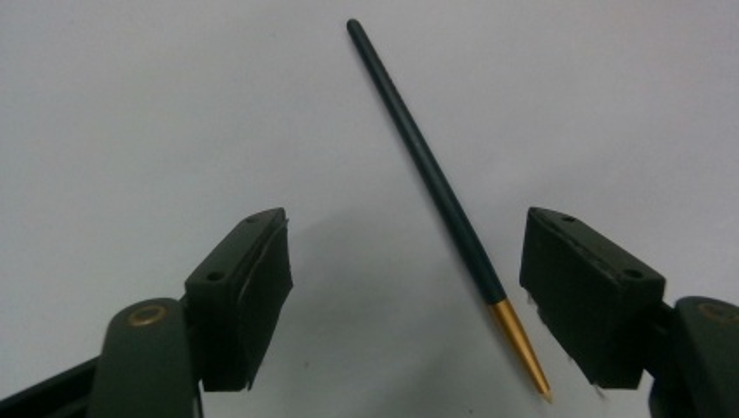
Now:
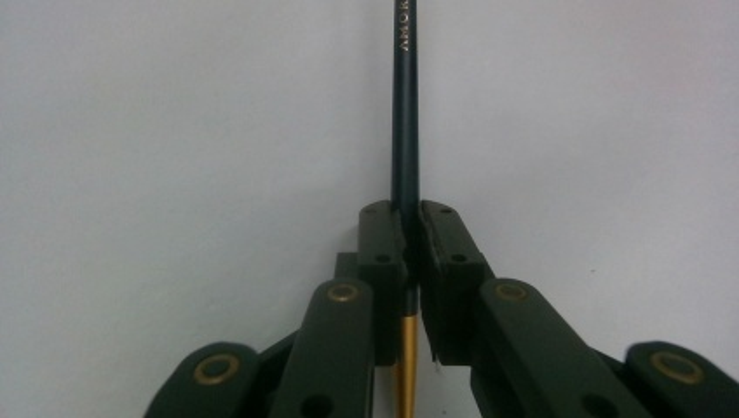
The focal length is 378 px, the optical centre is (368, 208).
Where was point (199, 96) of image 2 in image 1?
[273, 116]
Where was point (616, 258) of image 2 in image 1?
hidden
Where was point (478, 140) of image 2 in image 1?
[520, 165]
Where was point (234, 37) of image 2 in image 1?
[305, 64]
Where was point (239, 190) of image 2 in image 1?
[302, 200]
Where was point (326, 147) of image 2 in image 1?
[380, 166]
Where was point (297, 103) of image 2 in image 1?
[356, 125]
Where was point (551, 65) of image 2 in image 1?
[599, 96]
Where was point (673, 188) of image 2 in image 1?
[716, 222]
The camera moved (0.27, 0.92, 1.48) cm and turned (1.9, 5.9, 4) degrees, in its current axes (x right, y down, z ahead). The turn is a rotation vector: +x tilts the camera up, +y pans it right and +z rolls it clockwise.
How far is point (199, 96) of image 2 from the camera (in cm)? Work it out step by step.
Same point in image 1: (273, 116)
Lens distortion: small
Without the rotation = (273, 116) rotated by (-1.9, -5.9, -4) degrees = (225, 135)
Disparity in y = 135 - 96 = 39 px
Pixels from centre = 135 - 208 = -73 px
Depth = (focal length · move down - pixels from centre · move ahead) / disparity = (378 · 0.92 - (-73) · 1.48) / 39 = (347.76 - (-108.04)) / 39 = 455.8 / 39 = 11.7 cm
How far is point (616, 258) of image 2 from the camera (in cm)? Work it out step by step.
Same point in image 1: hidden, so can't triangulate
Estimated depth ≈ 13.5 cm
